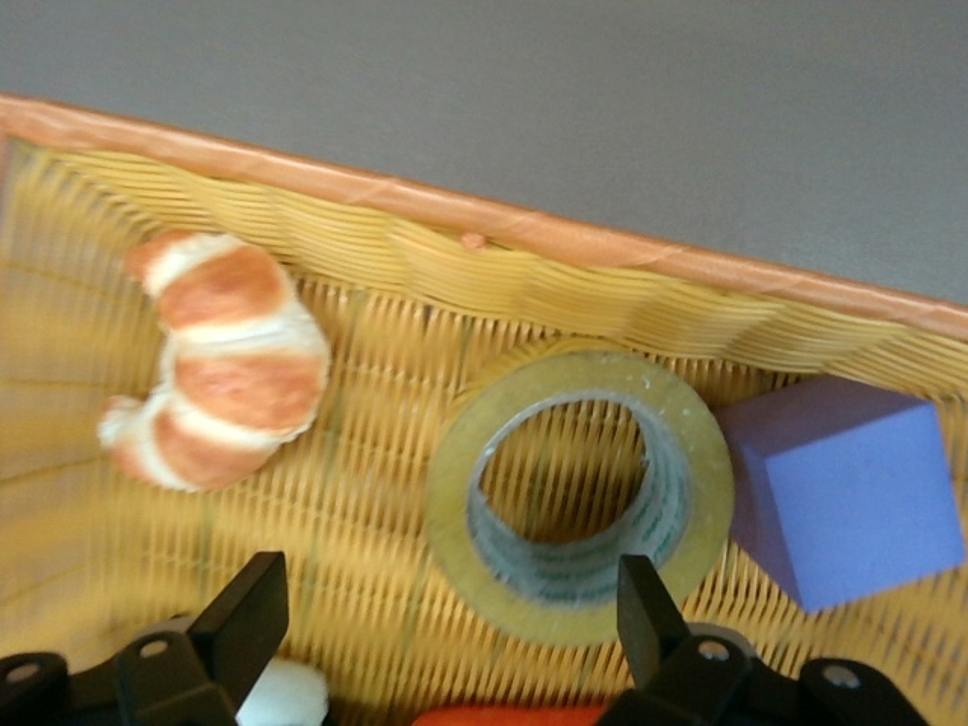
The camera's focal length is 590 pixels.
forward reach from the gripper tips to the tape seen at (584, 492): 10.0 centimeters
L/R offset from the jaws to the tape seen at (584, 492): right by 5.3 centimeters
